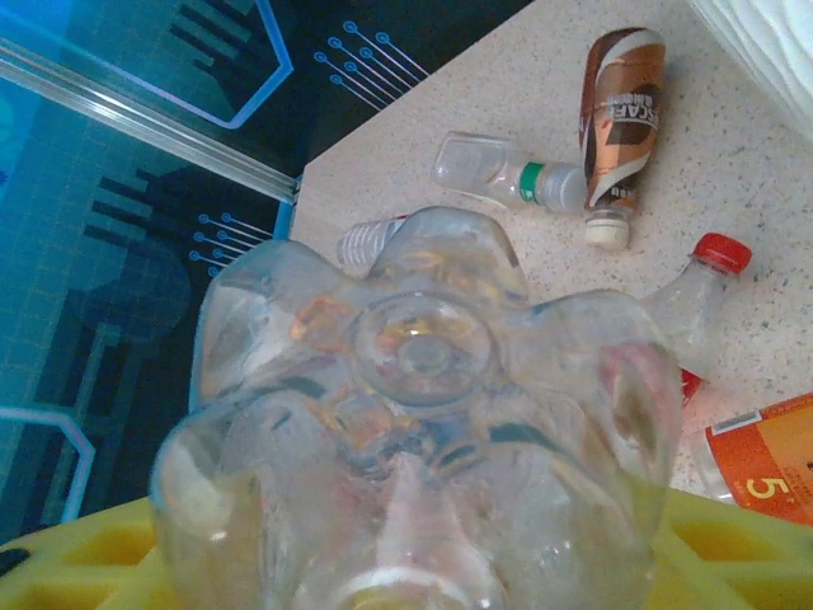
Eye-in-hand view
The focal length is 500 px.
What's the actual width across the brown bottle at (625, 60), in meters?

0.055

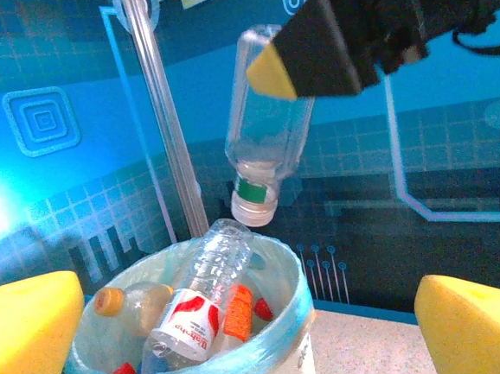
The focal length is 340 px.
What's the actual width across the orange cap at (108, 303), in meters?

0.031

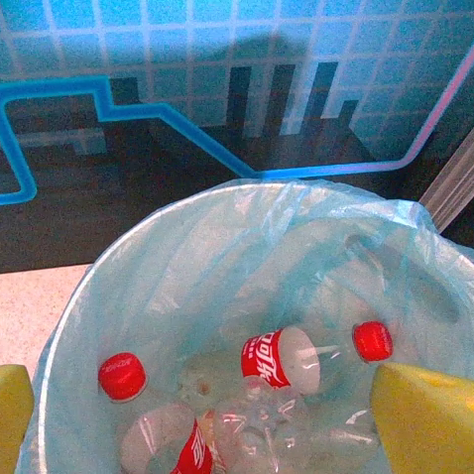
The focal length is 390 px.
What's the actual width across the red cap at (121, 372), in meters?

0.030

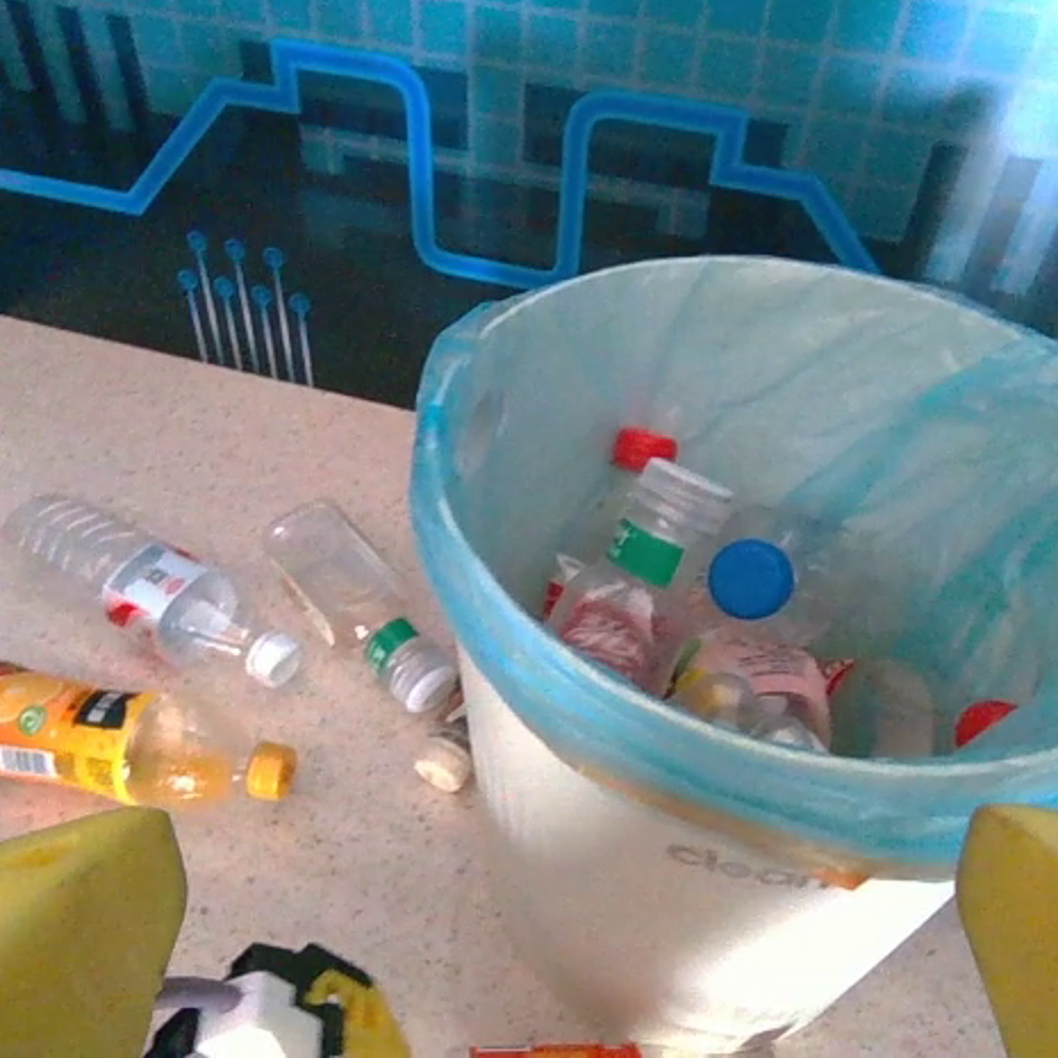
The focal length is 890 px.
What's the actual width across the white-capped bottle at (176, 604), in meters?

0.061

